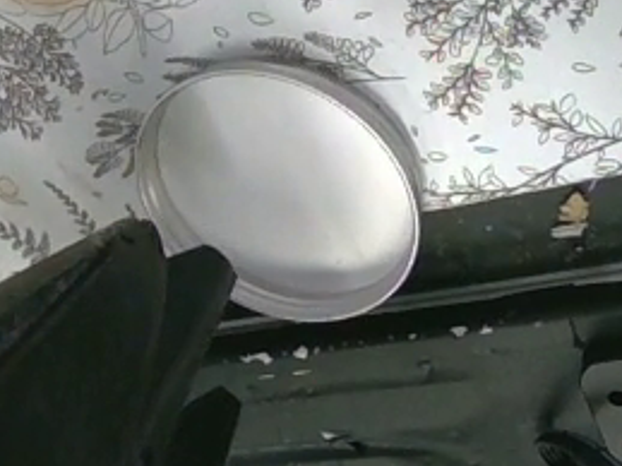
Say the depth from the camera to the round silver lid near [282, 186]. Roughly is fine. Looks like 31 centimetres.
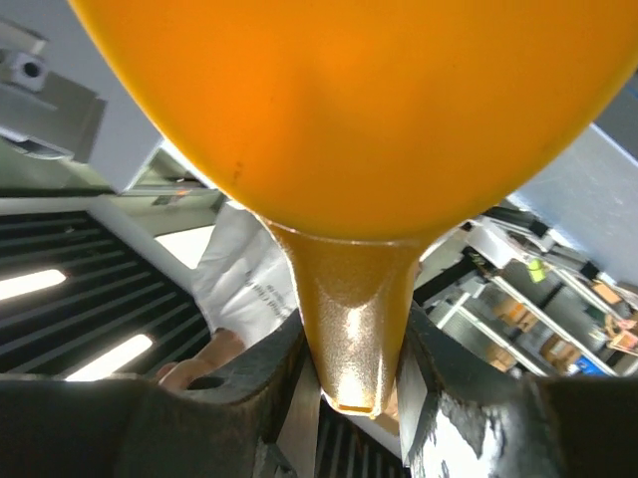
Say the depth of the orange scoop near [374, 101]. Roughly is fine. Looks like 5 centimetres.
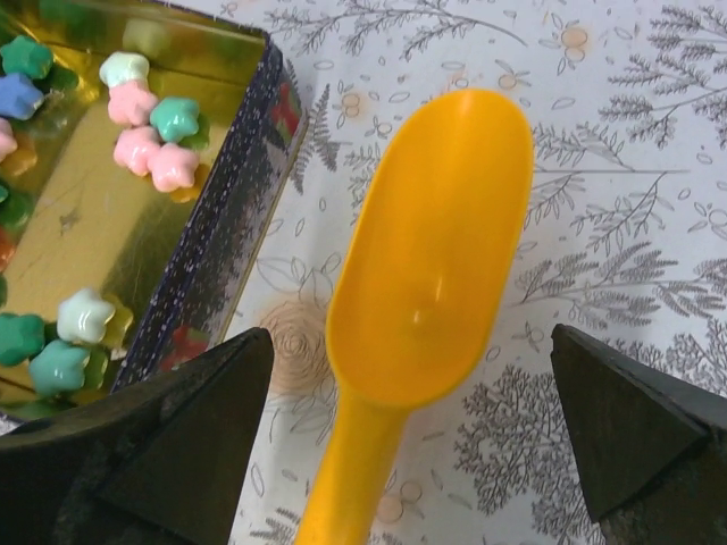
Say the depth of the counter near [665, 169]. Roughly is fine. Looks like 21 centimetres.
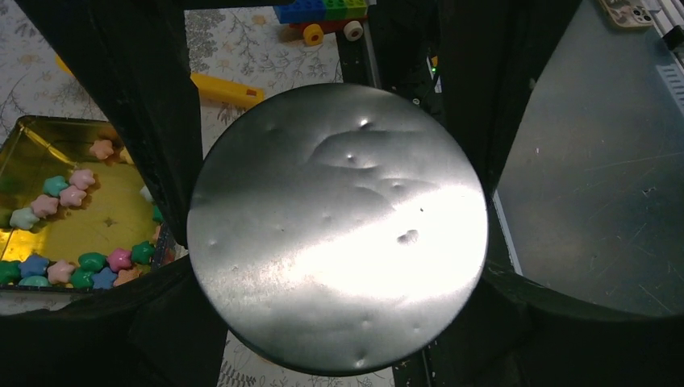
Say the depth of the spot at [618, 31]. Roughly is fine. Looks like 57 centimetres.
